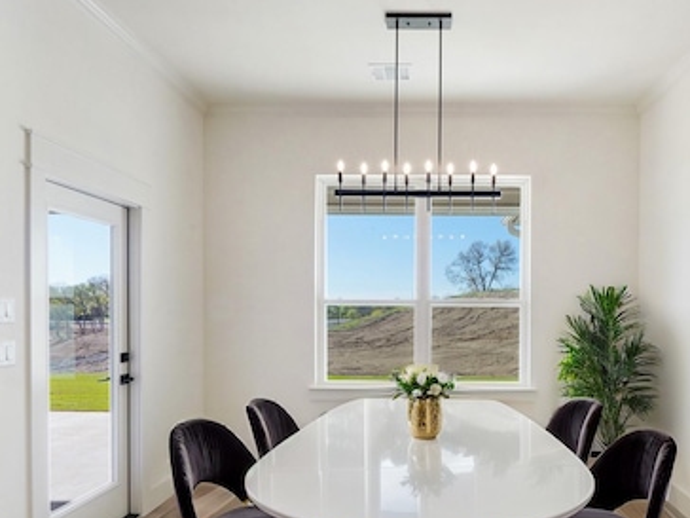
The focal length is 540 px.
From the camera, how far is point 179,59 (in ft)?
13.0

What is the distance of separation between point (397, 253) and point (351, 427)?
234 cm

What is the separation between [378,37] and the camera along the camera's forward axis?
3409 millimetres

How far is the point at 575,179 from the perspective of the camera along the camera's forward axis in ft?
14.1

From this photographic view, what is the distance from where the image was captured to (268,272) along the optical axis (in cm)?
463

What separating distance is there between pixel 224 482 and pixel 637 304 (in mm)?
3435

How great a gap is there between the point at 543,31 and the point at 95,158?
2671mm

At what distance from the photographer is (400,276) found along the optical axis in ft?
15.2

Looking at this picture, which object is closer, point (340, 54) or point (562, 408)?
point (562, 408)

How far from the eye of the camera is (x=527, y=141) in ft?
14.4

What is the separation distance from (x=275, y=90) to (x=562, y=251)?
8.43 ft

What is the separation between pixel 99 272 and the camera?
11.7 feet

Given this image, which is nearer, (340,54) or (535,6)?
(535,6)

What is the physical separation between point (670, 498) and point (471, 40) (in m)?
3.38

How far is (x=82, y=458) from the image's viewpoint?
3284 mm

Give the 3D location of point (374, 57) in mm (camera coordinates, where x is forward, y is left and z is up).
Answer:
(3681, -221, 1291)

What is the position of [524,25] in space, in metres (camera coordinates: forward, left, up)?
(3.15, -1.05, 1.34)

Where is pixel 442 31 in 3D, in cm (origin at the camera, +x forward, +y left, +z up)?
(328, -60, 133)

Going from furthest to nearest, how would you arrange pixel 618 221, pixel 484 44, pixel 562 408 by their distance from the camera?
pixel 618 221
pixel 484 44
pixel 562 408

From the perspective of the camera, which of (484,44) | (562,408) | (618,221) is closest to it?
(562,408)

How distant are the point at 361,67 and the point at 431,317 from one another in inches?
79.6

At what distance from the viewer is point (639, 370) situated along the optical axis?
3.83 meters
